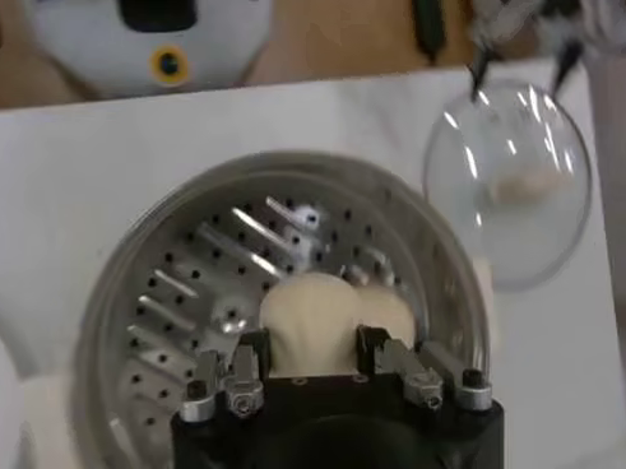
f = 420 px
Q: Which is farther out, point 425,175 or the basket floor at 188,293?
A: point 425,175
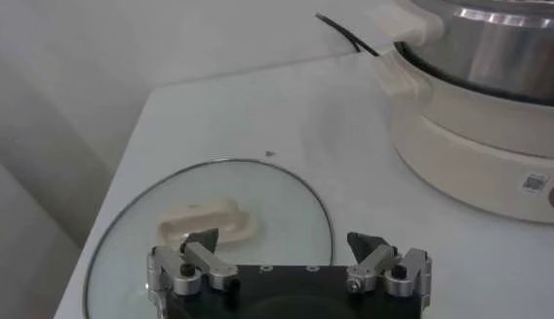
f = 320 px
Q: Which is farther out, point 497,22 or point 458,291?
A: point 458,291
